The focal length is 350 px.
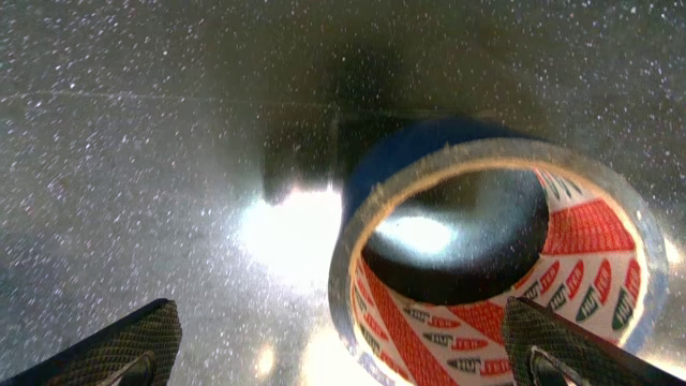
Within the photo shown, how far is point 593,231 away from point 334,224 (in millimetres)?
89

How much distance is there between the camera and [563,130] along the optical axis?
0.13 metres

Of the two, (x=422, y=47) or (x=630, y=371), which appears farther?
(x=422, y=47)

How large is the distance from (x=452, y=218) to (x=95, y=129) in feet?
0.48

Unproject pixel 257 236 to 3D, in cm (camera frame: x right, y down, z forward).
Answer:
(-3.5, 1.7, 14.9)

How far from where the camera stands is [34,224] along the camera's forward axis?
0.16 metres

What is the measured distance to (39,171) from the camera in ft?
0.48

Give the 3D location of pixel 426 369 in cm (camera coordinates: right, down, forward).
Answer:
(2.8, 5.7, 11.6)

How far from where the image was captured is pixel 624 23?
0.373 ft

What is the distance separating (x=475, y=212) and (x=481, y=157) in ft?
0.21

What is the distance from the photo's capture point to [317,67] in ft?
0.41

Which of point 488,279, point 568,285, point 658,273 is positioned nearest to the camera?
point 658,273

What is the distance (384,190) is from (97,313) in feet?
0.54

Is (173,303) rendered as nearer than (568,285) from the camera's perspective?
Yes

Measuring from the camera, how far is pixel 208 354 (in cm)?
17.1

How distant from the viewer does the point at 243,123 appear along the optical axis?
5.30 inches

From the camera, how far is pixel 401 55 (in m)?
0.12
